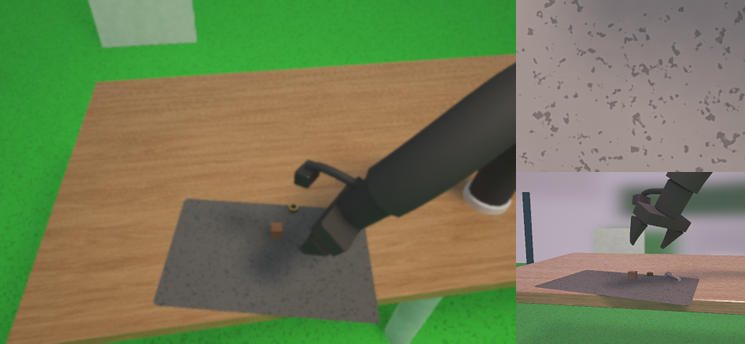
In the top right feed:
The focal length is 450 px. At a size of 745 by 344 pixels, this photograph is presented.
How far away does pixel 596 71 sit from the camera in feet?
0.693

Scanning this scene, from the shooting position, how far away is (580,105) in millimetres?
214

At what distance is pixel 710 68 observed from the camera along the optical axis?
0.198 m

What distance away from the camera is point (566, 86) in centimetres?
21.5

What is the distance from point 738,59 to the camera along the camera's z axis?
19.5 centimetres

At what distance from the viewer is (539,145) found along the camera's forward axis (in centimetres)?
22.0

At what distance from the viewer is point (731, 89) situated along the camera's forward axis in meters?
0.197

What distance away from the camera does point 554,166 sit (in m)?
0.219
